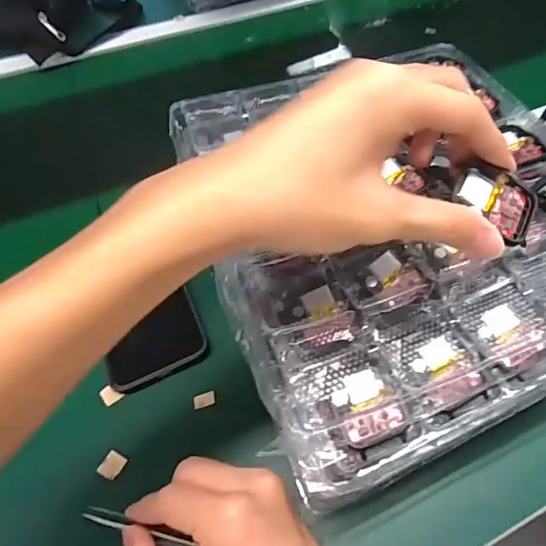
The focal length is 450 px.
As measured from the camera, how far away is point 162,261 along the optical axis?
17.8 cm

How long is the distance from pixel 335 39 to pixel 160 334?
0.735 metres

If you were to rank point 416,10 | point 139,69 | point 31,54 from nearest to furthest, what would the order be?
point 31,54, point 139,69, point 416,10

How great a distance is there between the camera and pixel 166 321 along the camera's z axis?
15.02 inches

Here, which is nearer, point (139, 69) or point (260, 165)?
point (260, 165)

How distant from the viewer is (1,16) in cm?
65.6

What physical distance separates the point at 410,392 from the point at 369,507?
0.112m

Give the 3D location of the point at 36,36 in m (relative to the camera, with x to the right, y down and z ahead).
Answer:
(-0.323, -0.330, 0.646)

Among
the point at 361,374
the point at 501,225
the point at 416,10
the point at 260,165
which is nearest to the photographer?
the point at 260,165

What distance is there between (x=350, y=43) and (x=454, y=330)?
0.793 metres

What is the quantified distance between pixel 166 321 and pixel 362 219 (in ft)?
0.776

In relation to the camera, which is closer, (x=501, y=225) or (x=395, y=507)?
(x=501, y=225)

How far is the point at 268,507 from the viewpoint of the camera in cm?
24.8

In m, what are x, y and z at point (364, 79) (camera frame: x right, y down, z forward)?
(0.036, -0.077, 0.170)

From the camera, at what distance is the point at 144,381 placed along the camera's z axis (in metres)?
0.371

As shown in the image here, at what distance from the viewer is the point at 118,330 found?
0.195 meters

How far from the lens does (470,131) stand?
194 millimetres

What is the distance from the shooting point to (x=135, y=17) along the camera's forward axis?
73.9 centimetres

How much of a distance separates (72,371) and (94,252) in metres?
0.052

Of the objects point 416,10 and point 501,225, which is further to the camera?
point 416,10

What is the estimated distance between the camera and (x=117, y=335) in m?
0.199

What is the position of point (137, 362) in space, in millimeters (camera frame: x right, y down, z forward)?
(-103, 69, 374)

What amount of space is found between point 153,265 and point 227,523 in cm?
14.2
